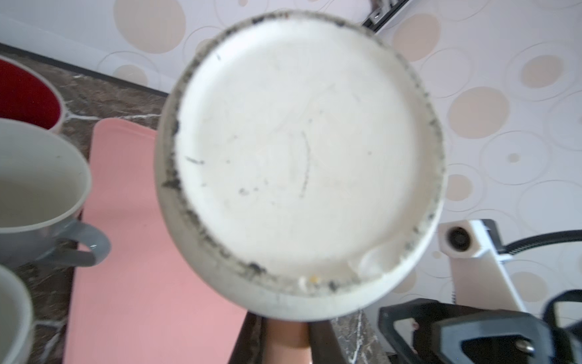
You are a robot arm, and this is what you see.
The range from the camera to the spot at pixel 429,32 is 54.3 cm.
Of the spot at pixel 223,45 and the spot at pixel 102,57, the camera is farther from the spot at pixel 102,57.
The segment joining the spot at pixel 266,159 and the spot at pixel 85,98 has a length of 39.3 cm.
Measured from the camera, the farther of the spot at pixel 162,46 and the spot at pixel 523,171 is the spot at pixel 523,171.
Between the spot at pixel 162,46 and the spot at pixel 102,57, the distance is 9.5 cm.
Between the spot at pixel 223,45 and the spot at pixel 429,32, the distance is 65.9 cm.
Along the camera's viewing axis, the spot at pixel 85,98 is 31.0 cm out.
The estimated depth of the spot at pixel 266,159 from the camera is 6.2 cm.
